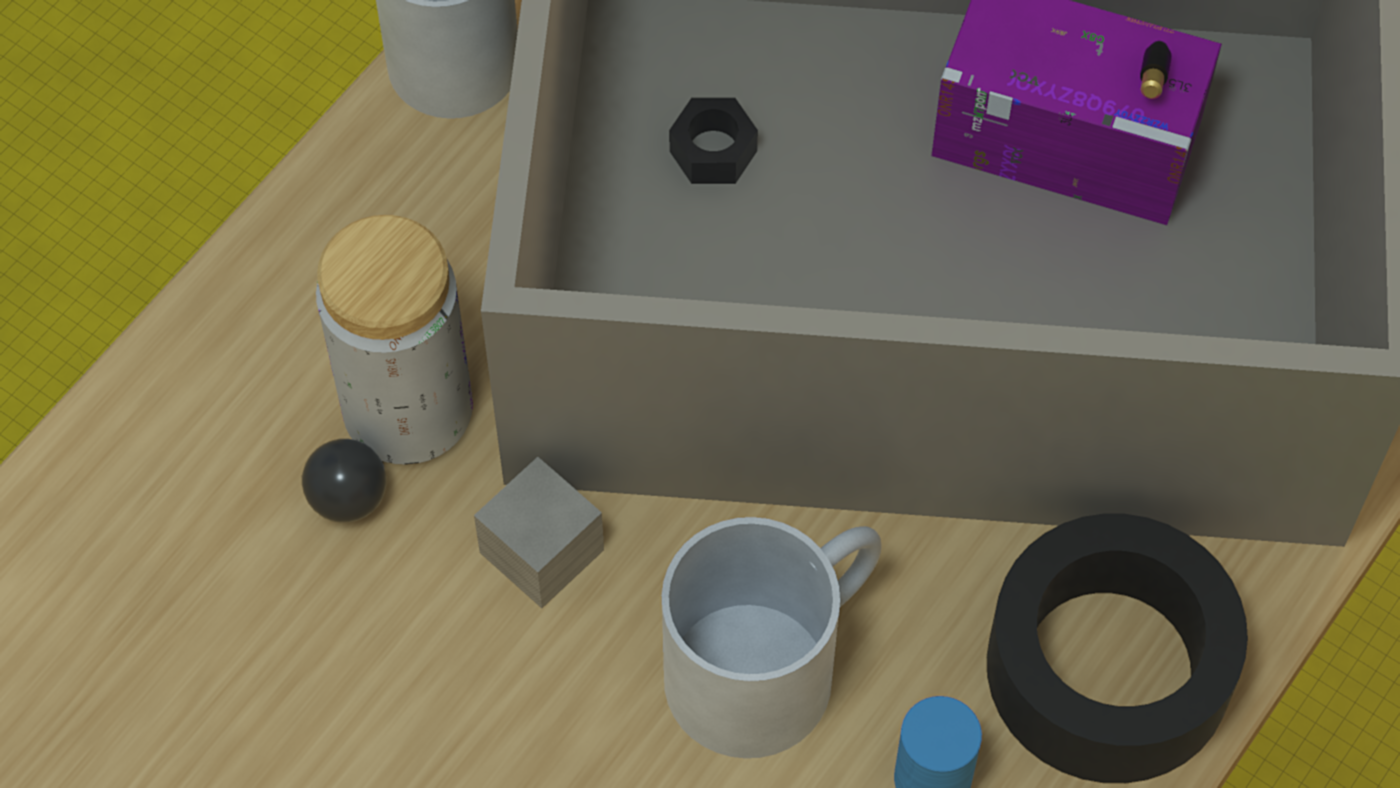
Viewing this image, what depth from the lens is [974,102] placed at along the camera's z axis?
147.7cm

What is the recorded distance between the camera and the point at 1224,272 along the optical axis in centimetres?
150.1

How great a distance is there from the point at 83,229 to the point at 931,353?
4.744 ft

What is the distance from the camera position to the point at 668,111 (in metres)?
1.545

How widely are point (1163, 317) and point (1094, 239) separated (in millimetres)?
54

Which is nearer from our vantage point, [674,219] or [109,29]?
[674,219]

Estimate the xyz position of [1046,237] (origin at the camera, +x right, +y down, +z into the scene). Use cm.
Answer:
(17.2, -7.8, 151.0)

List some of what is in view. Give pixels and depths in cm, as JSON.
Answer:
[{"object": "block", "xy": [539, 532], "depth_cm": 139.3}, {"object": "mug", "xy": [756, 626], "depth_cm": 141.2}]

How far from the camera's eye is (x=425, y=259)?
1348 mm

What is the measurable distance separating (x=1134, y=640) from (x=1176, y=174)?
0.230 metres

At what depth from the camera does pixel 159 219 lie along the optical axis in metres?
2.602

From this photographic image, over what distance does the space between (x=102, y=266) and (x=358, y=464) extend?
122.7 cm

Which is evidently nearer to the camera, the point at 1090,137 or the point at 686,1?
the point at 1090,137

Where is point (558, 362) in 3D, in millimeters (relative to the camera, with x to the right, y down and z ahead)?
(-62, -14, 1335)

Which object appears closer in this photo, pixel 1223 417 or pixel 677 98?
pixel 1223 417

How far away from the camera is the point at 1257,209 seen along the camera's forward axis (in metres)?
1.518

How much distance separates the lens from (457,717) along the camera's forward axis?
1.395 meters

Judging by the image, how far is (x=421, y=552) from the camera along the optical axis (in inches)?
56.44
